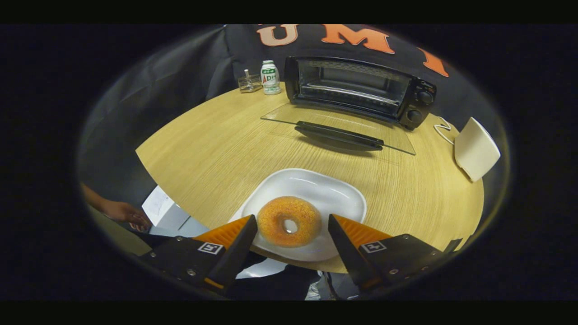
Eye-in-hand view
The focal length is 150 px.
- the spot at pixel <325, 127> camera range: 22.8 centimetres
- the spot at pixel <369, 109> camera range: 29.6 centimetres
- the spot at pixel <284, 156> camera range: 25.2 centimetres
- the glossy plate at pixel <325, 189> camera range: 20.0 centimetres
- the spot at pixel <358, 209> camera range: 17.6 centimetres
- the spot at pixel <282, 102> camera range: 39.4 centimetres
